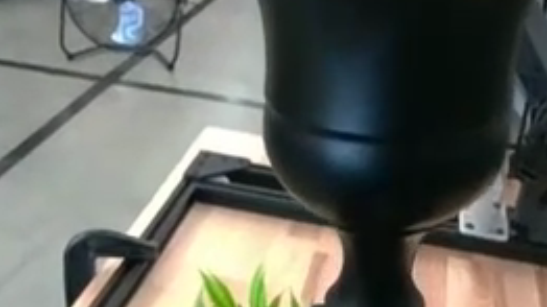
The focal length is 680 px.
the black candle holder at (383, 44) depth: 8 centimeters
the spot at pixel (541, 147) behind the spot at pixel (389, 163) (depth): 57 centimeters
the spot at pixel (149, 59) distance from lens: 374 centimeters
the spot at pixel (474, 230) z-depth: 71 centimeters
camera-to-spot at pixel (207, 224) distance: 72 centimeters
